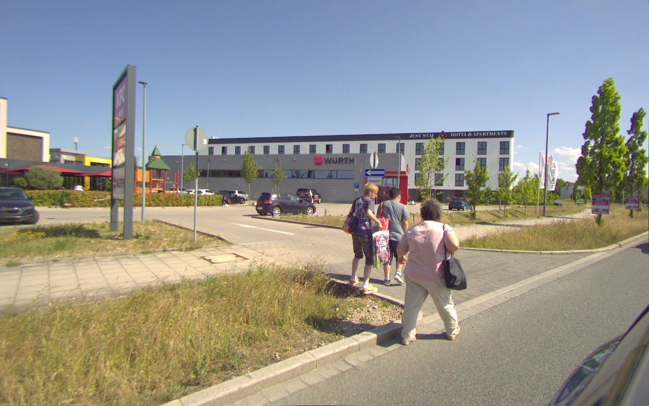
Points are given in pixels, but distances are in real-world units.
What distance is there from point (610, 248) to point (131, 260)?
1266 centimetres

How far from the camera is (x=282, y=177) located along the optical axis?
4579 cm

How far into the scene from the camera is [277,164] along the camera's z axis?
4989 centimetres

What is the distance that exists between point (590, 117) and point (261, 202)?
17516mm

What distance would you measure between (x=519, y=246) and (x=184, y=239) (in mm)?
9402

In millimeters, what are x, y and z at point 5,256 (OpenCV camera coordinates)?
(-6098, 1071, 6500)

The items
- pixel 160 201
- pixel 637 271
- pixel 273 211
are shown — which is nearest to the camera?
pixel 637 271

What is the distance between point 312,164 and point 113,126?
3817 centimetres

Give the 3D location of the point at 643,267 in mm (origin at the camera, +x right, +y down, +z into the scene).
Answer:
(7073, 1447, 7352)

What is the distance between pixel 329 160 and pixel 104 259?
41.4 metres

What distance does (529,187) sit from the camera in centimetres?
3702

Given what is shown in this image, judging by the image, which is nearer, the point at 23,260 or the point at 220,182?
the point at 23,260

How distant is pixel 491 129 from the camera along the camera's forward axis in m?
67.6

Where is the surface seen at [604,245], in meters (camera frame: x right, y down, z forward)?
(8.63, 1.34, 10.18)

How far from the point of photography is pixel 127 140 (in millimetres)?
8643

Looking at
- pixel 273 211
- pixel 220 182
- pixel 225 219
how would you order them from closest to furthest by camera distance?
pixel 225 219 → pixel 273 211 → pixel 220 182

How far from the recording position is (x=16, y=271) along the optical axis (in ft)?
18.6

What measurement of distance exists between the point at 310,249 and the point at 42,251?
570 centimetres

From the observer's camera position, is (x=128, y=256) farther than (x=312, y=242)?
No

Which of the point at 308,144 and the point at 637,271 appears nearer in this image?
the point at 637,271

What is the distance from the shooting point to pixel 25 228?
11.9 meters

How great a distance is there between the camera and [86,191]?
23.9m

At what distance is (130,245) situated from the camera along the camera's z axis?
792 cm
